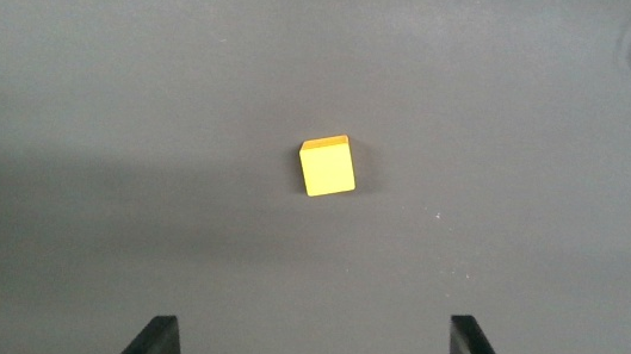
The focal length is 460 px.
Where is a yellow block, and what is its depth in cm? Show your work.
Pixel: (326, 157)
Opposite edges: (323, 139), (331, 193)
Size in pixels = √((331 − 323)² + (193 − 139)²) = 55 px
True size ≈ 5.8 cm
Depth = focal length × true size / size in pixels = 460 × 5.8 / 55 = 48.5 cm
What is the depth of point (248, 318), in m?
0.572
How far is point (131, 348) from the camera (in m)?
0.127
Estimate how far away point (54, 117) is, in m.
0.511
